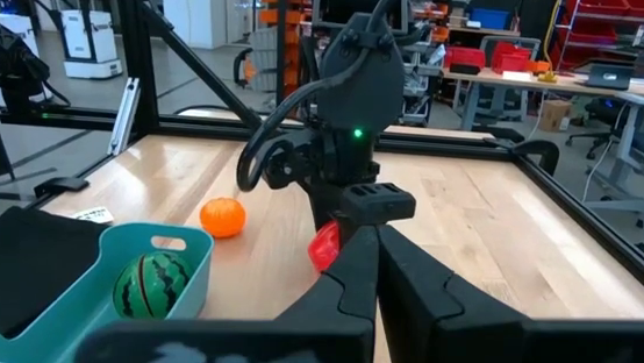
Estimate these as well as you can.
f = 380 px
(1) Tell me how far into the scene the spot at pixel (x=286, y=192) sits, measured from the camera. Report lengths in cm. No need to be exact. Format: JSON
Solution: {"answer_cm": 55}
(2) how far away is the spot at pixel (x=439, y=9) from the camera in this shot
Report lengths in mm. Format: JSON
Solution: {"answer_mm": 2021}
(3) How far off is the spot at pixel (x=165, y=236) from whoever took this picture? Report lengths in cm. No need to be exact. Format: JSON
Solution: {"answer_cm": 36}
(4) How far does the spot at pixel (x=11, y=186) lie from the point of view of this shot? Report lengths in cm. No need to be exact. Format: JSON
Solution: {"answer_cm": 210}
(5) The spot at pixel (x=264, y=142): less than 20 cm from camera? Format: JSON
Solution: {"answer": false}
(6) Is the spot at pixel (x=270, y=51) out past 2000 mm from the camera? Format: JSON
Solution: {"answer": true}
